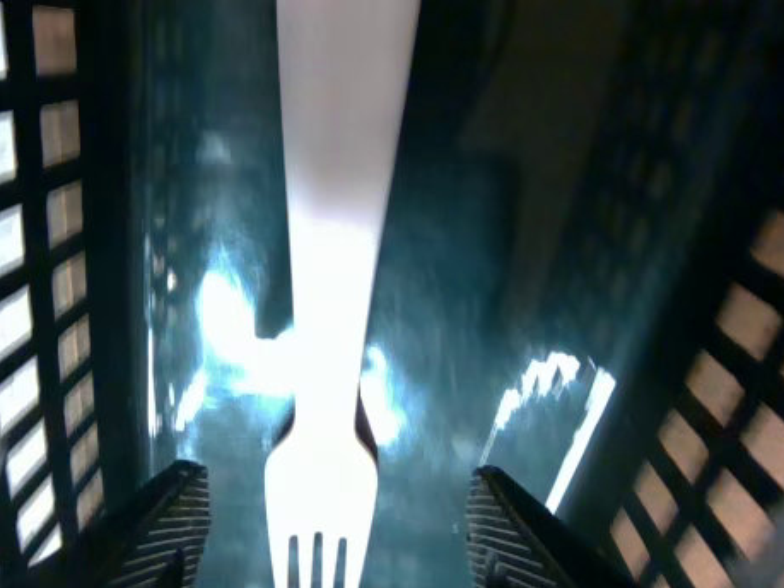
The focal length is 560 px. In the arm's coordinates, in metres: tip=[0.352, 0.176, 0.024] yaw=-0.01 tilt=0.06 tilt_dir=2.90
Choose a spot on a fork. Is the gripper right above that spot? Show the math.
Fork: pixel (345, 36)
Going straight down, the gripper lands at: (341, 421)
Offset right in the picture ≈ 0.000 m
Offset up in the picture ≈ 0.073 m
Picture right, in the arm's axes = (cos(yaw), sin(yaw)) = (cos(-0.01), sin(-0.01)) = (1.000, -0.010)
Picture up, in the arm's axes = (-sin(yaw), cos(yaw)) = (0.010, 1.000)
Move = offset right · picture right + offset up · picture up = 0.000 · (1.000, -0.010) + 0.073 · (0.010, 1.000) = (0.001, 0.073) m
New position = tip + move = (0.352, 0.176) + (0.001, 0.073) = (0.353, 0.249) m
Length of the move = √(0.001² + 0.073²) = 0.073 m
Lined up (within 0.02 m)? 0.073 ≥ 0.02, so no
